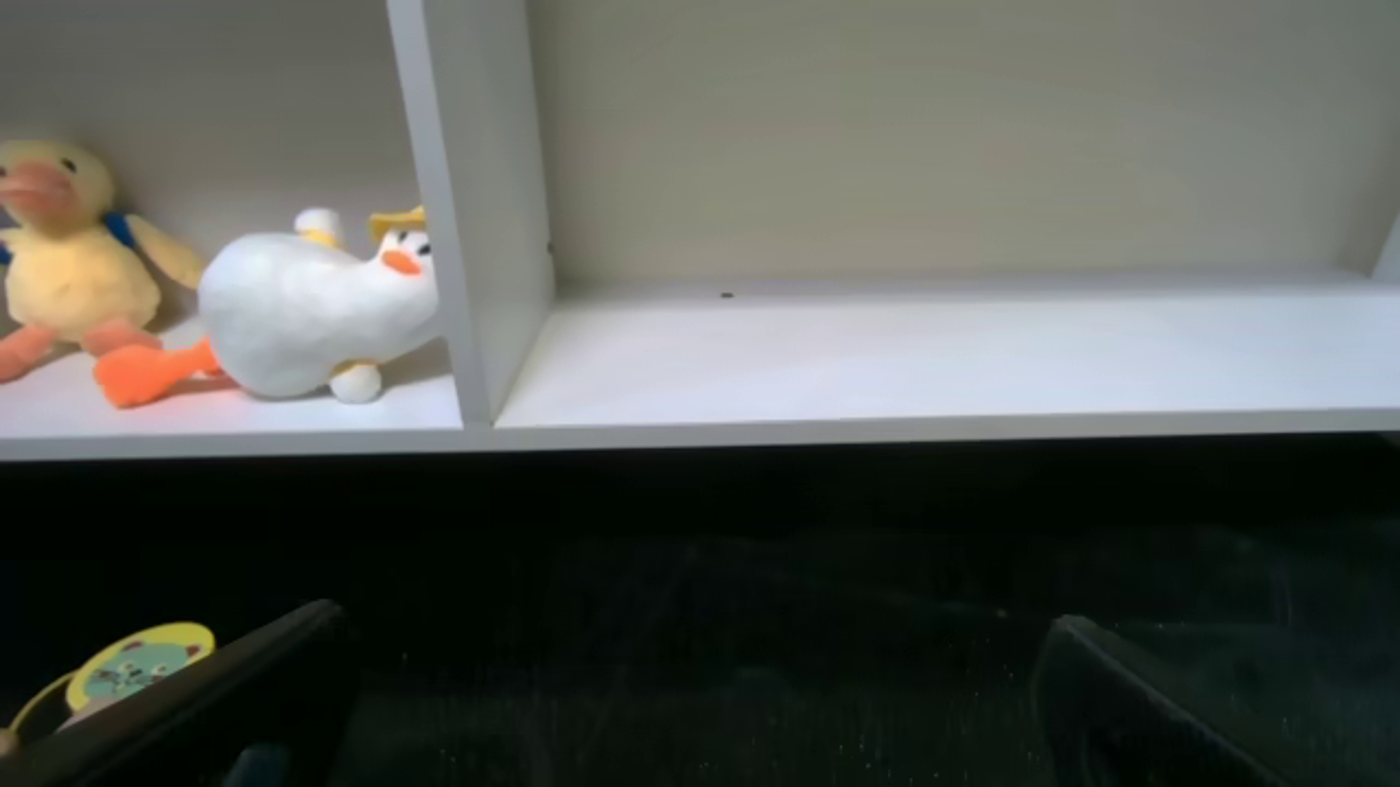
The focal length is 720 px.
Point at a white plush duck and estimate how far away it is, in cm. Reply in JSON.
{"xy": [313, 315], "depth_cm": 31.8}
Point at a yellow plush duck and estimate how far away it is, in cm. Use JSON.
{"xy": [79, 285], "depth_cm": 38.0}
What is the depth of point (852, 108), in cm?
43.1
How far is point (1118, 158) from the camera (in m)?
0.45
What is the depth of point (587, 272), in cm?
47.7
